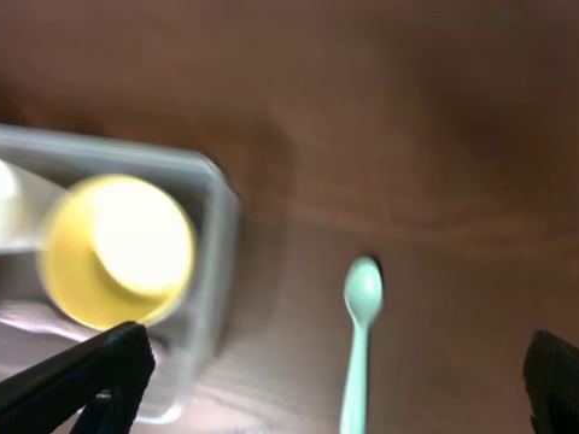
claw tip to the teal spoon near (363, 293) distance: 26 centimeters
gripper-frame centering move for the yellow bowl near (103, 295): 19 centimeters left; 13 centimeters down
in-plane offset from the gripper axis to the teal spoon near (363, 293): 3 centimeters right; 14 centimeters down
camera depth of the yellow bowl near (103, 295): 33 centimeters
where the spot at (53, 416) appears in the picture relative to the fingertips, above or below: below
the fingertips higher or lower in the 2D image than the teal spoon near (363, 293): lower
